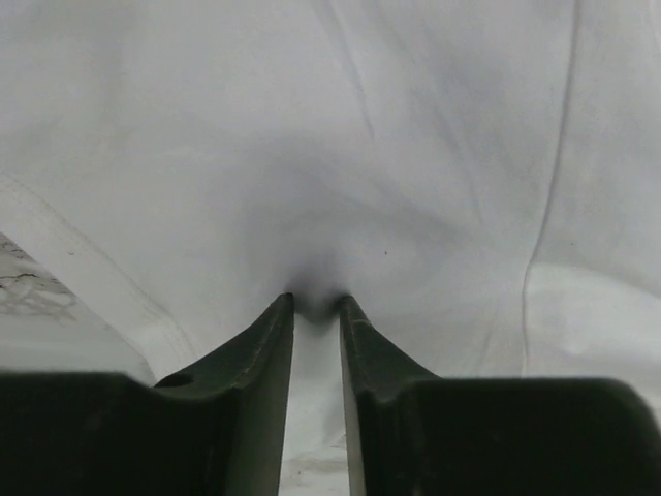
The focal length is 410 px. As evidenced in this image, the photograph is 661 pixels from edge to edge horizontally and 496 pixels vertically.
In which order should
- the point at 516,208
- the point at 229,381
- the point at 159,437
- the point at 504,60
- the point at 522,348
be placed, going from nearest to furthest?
the point at 159,437, the point at 229,381, the point at 504,60, the point at 516,208, the point at 522,348

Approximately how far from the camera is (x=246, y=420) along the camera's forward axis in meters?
0.064

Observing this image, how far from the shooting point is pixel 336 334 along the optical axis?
15.0 centimetres

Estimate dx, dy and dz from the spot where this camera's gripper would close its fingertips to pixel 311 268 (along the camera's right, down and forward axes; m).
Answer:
(-0.001, -0.014, -0.013)

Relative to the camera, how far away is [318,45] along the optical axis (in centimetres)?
10.4

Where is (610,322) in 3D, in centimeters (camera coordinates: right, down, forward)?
(9.7, 2.4, 13.9)

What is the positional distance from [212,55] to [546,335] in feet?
0.461

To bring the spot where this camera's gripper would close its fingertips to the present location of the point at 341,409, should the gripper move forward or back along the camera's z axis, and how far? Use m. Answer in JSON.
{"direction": "forward", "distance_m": 0.026}

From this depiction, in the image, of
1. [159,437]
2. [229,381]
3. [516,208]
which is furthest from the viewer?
[516,208]

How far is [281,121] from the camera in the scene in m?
0.114

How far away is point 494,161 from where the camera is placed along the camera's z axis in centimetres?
11.5

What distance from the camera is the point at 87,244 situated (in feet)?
0.458

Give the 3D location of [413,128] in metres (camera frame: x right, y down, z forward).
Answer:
(0.022, -0.034, 0.112)

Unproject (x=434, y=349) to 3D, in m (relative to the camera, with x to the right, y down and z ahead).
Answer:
(0.037, 0.036, 0.149)

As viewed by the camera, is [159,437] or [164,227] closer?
[159,437]

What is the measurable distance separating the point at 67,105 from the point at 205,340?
0.091 metres

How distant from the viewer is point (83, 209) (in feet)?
0.437

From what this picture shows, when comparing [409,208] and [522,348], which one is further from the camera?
[522,348]

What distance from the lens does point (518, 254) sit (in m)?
0.129

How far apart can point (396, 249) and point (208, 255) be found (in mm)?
63

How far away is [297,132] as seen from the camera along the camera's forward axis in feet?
0.377

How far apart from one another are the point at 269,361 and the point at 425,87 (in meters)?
0.080

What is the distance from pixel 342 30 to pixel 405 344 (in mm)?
104

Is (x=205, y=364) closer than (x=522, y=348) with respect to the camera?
Yes

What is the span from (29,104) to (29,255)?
0.193 ft

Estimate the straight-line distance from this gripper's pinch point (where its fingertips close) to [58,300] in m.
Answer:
0.102

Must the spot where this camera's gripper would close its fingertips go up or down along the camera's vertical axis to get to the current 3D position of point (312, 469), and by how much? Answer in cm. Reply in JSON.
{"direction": "down", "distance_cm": 8.9}
